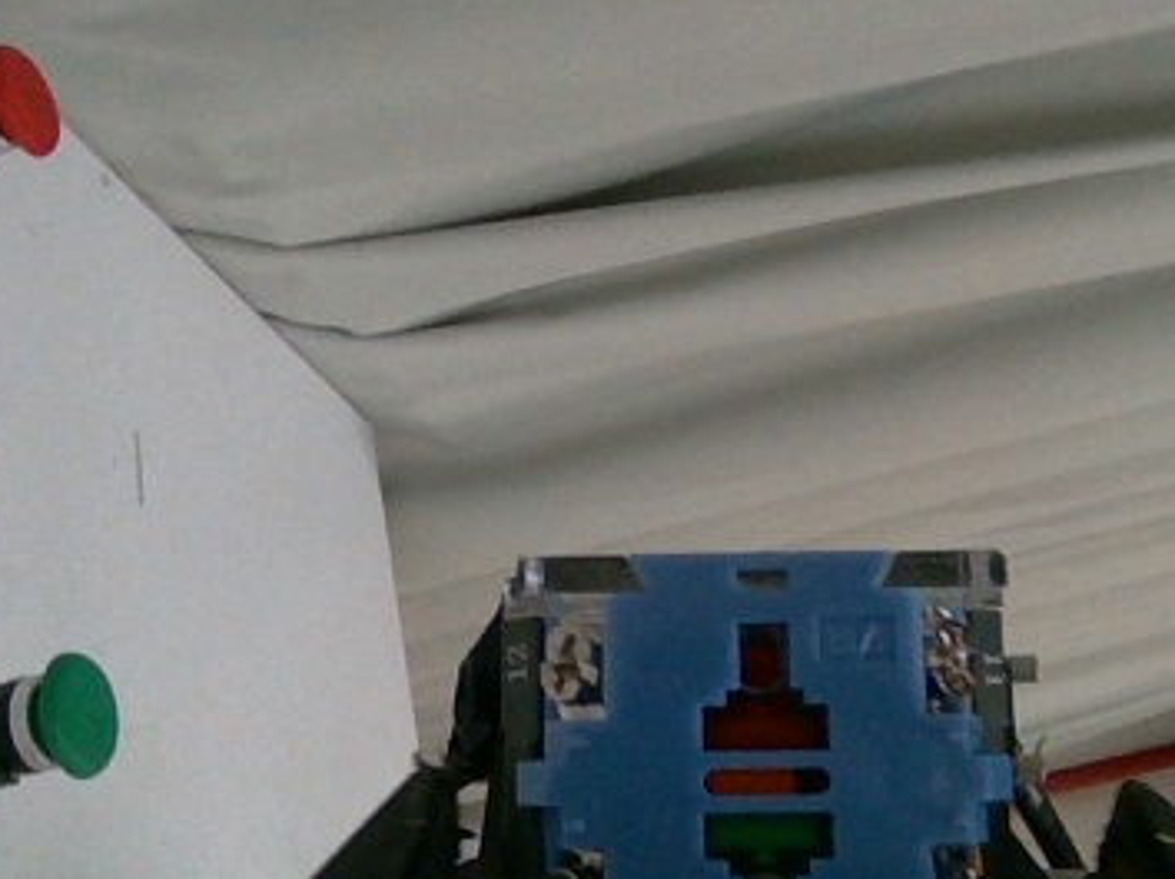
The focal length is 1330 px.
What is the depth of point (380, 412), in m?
0.89
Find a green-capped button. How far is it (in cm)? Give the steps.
Location: (71, 704)
Edges: (54, 762), (100, 670)
Size in the image = √((100 - 54)² + (762 - 670)²) = 103 px
Real size ≈ 3.2 cm
Depth = focal length × real size / size in the image = 1330 × 3.2 / 103 = 41.3 cm
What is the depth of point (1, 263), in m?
0.53
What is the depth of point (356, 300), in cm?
76.6
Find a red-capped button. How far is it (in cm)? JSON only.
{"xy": [21, 107], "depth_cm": 44.4}
